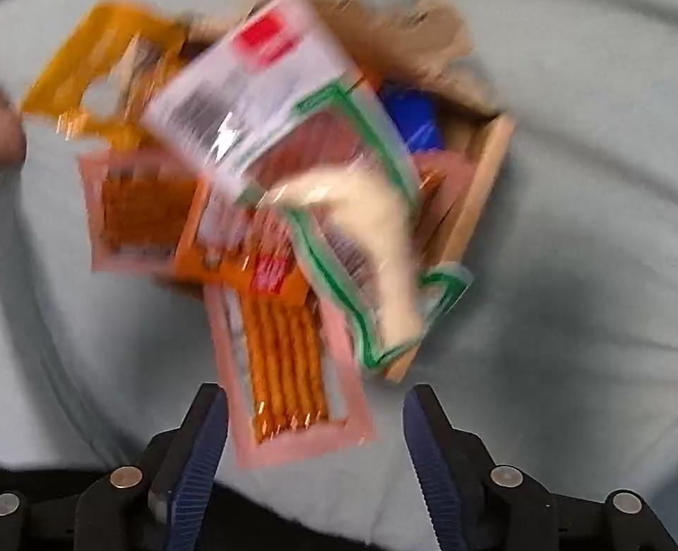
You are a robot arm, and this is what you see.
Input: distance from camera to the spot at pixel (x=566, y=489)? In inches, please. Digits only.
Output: 5.9
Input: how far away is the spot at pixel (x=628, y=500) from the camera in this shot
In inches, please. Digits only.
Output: 2.5
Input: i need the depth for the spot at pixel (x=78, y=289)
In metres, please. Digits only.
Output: 0.224
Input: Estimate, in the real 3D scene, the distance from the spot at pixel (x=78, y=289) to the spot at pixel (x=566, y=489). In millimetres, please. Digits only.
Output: 275
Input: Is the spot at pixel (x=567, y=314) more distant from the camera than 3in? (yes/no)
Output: Yes.
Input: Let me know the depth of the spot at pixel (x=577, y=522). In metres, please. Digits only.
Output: 0.064
